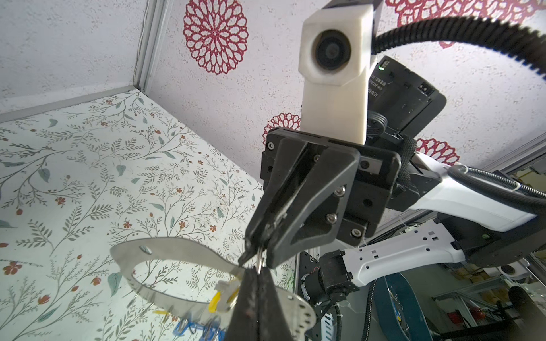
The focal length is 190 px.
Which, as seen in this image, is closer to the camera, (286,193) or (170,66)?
(286,193)

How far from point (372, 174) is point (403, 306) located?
2.820ft

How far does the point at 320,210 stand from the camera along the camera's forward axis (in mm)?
137

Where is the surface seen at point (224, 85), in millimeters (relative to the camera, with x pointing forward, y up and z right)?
(637, 261, -105)

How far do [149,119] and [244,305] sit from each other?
640 mm

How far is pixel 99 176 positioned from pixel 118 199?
0.07 meters

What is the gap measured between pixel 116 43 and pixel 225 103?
33.3 cm

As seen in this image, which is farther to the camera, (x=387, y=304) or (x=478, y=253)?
(x=387, y=304)

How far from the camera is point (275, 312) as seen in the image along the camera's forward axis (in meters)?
0.07

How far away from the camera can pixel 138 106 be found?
59.5 cm

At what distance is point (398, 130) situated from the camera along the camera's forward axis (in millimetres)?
177

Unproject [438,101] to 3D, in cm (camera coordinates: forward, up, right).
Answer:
(16.7, 5.5, 15.9)

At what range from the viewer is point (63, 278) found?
287 mm

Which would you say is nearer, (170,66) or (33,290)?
(33,290)

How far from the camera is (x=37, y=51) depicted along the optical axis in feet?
1.29

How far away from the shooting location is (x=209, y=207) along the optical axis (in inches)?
20.13

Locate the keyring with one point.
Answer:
(165, 251)

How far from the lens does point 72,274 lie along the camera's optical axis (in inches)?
11.59
